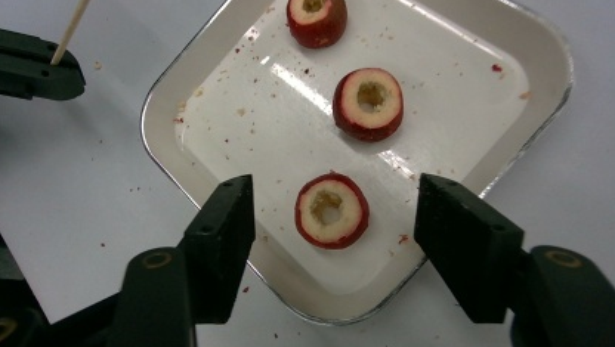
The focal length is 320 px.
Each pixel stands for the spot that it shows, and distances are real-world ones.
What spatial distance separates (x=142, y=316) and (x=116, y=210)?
5.93 inches

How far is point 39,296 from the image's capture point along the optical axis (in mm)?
179

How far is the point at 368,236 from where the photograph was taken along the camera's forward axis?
139 mm

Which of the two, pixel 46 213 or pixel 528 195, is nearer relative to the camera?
pixel 528 195

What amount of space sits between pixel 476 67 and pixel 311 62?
0.250 feet

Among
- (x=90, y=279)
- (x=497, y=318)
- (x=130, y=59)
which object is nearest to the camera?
(x=497, y=318)

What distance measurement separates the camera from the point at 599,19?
0.136m

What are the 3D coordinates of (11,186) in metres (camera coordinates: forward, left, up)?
(0.201, 0.187, -0.008)

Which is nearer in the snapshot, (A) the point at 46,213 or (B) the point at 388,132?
(B) the point at 388,132

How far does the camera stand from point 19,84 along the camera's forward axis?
0.464ft

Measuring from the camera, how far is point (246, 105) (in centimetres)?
16.7

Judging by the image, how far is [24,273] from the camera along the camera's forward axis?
18.5cm

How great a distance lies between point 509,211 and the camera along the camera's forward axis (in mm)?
130

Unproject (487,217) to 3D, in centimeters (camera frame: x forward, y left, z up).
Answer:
(7.0, -3.9, -1.0)

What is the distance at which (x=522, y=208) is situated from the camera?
0.130 m

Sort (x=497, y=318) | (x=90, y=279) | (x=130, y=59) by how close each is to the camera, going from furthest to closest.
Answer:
(x=130, y=59) → (x=90, y=279) → (x=497, y=318)

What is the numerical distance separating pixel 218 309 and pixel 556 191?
134 mm

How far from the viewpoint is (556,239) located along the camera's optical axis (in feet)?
0.409

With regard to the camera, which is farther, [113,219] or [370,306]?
[113,219]

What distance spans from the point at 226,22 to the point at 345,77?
3.07 inches

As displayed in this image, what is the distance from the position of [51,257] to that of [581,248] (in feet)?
0.853

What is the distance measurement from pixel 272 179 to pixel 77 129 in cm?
13.6

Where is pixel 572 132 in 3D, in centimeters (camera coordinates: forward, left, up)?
(13.0, -10.8, 1.7)
